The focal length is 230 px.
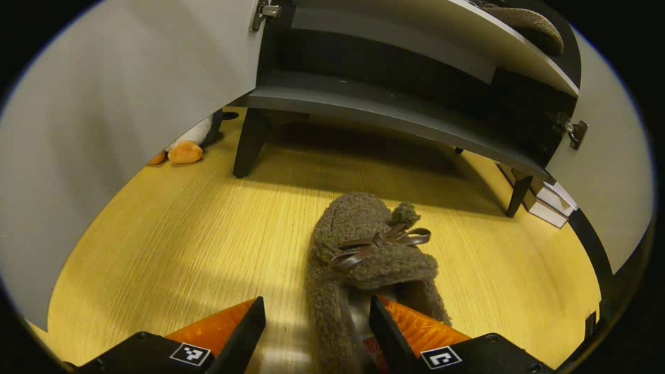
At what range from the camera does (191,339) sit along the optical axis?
68 mm

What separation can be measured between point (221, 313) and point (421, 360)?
11.3 centimetres

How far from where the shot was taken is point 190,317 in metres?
0.133

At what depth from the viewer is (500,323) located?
0.557 feet

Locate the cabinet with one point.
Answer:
(386,105)

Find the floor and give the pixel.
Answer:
[174, 246]

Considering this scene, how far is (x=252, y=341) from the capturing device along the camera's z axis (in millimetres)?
98

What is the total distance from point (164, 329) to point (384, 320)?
0.183 meters

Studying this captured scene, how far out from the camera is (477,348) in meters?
0.054

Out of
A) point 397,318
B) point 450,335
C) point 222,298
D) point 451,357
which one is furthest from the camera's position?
point 222,298

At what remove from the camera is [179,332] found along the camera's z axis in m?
0.070

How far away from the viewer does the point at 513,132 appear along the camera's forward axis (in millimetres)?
328

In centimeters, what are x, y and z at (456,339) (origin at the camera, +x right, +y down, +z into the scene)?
(6.2, 8.2, 7.2)

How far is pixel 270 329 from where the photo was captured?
0.146 metres

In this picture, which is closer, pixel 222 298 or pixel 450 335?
pixel 450 335

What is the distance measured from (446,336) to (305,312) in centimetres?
12.7

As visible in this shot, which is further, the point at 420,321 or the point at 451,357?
the point at 420,321

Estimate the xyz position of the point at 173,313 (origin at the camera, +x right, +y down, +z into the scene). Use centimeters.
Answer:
(-14.0, 12.2, 13.0)

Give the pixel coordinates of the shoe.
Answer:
(365, 281)

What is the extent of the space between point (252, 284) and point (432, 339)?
160 millimetres
